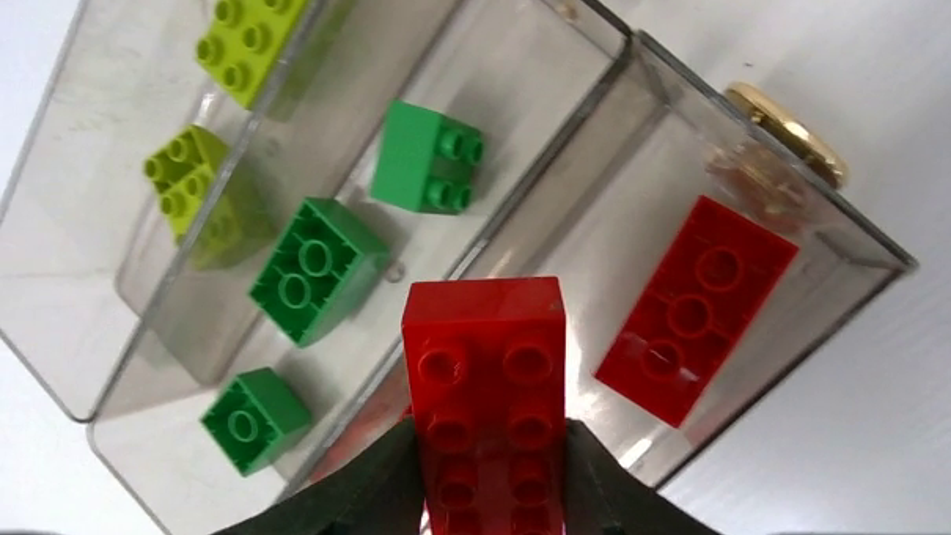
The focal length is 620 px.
Operator: A scan reads the image's pixels row by row starting from the top. Which does it reach first, the green brick located at (326, 263) or the green lego located at (431, 153)?
Robot: the green lego
Operator: If the camera pans steadily, which direction, right or left, keeps the green brick located at (326, 263) in view the longest?
Robot: left
Operator: If the green brick located at (326, 263) were knocked straight sideways toward the farther of the photo's left and right edges, which edge would it head for, left or right?
Robot: right
Operator: If pixels are streamed from the bottom row upward, does the green lego located at (431, 153) arrive before the green brick located at (326, 263)?
Robot: no
